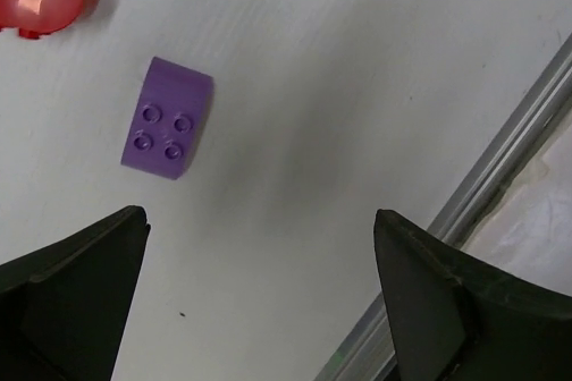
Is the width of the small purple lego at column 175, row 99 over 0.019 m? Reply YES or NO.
YES

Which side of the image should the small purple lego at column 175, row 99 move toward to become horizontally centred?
right

